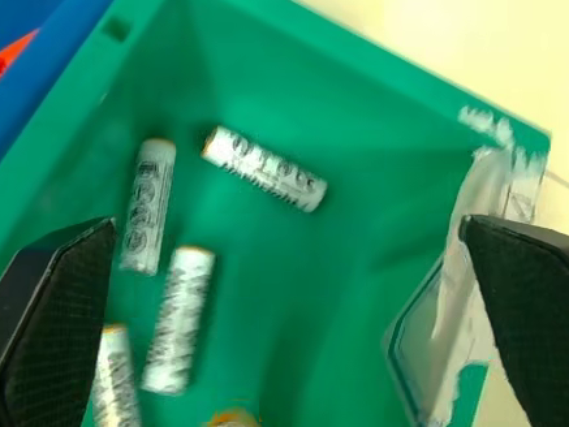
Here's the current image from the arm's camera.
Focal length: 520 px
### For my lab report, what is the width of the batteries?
0.6 inches

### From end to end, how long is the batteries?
2.0 inches

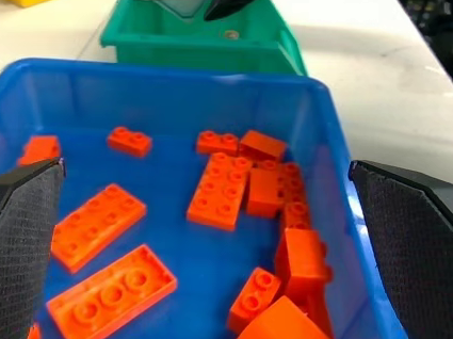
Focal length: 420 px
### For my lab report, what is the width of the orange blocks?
1.2 inches

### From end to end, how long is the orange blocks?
2.4 inches

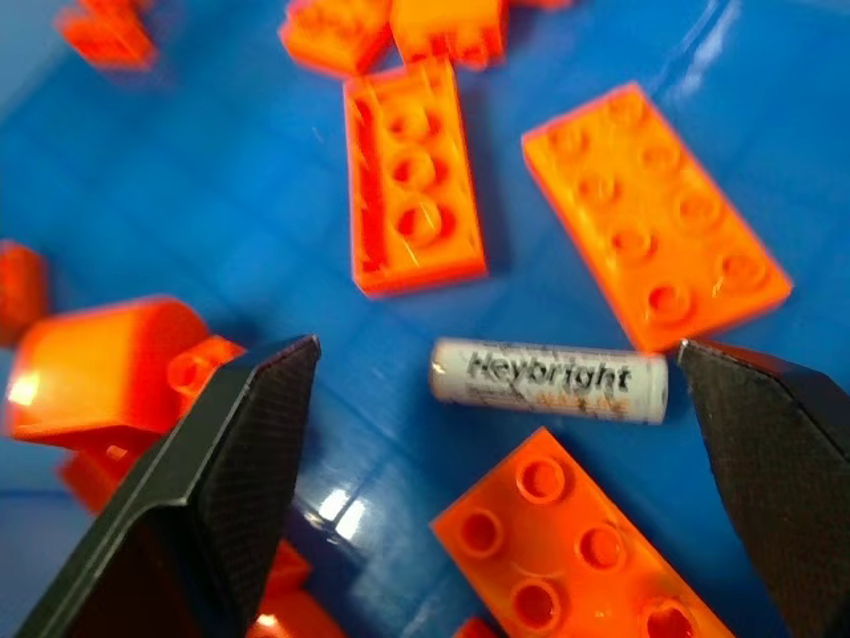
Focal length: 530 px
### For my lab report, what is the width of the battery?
0.6 inches

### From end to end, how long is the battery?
1.9 inches

